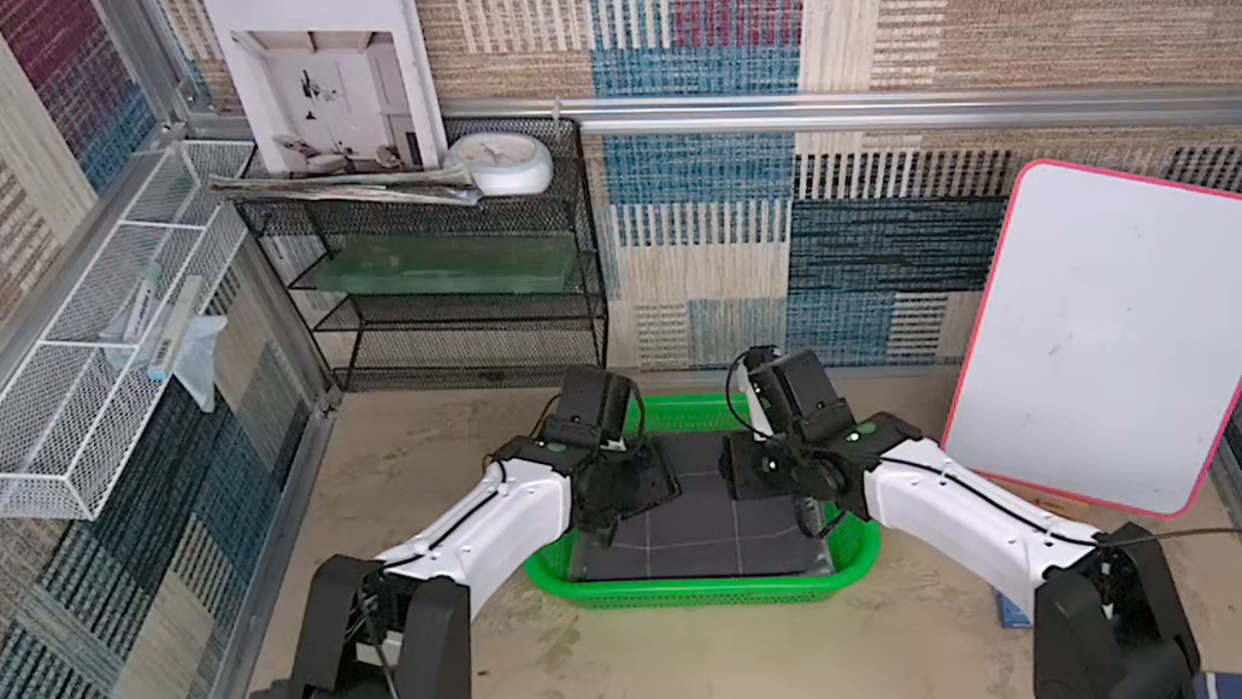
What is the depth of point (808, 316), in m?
1.20
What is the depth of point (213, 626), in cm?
101.4
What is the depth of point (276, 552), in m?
1.13
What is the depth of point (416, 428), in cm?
118.0
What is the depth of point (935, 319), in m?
1.22
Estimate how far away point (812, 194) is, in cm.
106.5
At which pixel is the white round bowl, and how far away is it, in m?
(500, 164), 0.911 m
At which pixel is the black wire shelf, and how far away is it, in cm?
(501, 292), 94.8 cm
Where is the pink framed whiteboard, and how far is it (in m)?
(1125, 313), 0.940 m
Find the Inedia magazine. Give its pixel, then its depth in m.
(339, 81), 0.846 m
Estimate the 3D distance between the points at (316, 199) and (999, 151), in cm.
71.6
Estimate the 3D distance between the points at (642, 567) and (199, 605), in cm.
47.8
